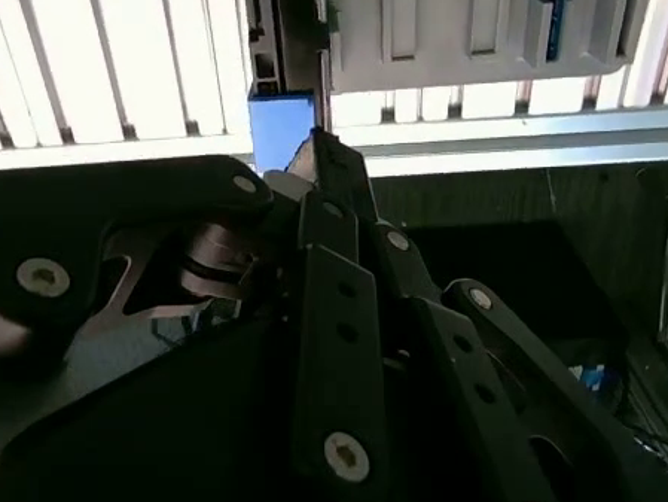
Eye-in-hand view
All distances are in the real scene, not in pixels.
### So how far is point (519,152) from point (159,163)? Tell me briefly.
Best guess: 30.5 cm.

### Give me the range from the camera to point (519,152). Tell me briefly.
That's 36.7 cm.

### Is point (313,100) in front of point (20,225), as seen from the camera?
Nope

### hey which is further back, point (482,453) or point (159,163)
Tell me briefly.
Point (159,163), it's more distant.

